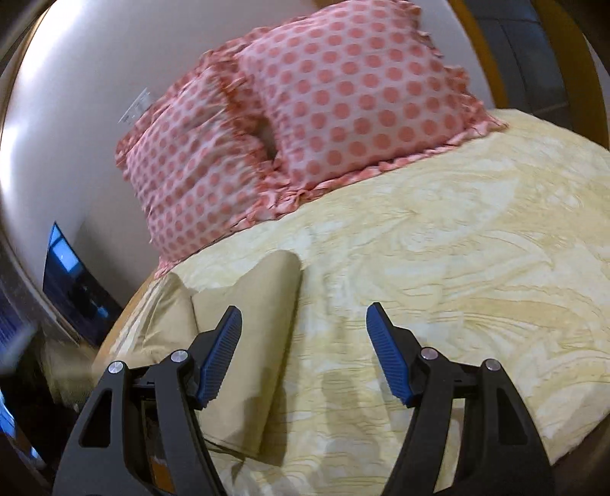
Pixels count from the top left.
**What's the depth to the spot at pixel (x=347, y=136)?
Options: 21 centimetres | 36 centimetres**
36 centimetres

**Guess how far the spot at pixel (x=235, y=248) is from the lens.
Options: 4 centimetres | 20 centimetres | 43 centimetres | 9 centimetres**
43 centimetres

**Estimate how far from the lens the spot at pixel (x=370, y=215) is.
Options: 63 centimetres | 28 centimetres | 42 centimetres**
28 centimetres

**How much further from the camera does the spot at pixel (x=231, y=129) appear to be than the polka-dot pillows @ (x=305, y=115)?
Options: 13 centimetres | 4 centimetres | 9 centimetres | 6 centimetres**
9 centimetres

